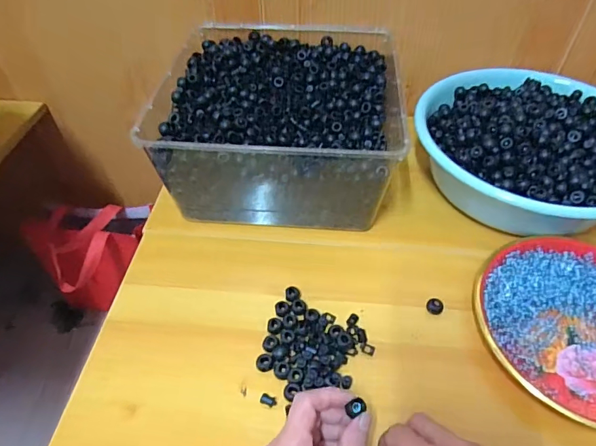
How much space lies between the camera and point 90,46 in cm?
77.4

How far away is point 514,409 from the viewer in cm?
39.7

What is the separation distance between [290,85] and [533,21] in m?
0.357

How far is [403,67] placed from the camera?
2.189 ft

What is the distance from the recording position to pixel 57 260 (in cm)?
80.0

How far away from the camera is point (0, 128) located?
2.202ft

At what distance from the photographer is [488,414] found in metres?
0.400

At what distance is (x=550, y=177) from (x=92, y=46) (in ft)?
2.509

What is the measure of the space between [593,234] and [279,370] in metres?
0.441

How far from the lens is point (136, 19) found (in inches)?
31.10

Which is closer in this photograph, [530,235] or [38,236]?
[530,235]

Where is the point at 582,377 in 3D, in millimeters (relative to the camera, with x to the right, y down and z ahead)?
(278, 151, 421)

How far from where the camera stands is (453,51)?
65.5cm

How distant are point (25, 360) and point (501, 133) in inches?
41.45

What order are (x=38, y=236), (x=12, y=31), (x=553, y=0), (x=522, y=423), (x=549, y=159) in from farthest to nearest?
(x=38, y=236) → (x=12, y=31) → (x=553, y=0) → (x=549, y=159) → (x=522, y=423)

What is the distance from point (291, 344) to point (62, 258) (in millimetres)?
558

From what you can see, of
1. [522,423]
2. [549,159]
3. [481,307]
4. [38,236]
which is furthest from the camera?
[38,236]

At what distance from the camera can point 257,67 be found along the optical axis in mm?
596

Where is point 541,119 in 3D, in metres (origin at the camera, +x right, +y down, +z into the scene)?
(0.301, -0.128, 0.534)

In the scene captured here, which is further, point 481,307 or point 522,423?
point 481,307

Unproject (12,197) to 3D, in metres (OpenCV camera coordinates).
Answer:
(-0.599, -0.053, 0.906)

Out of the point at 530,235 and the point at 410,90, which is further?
the point at 410,90

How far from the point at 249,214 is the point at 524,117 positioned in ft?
1.180
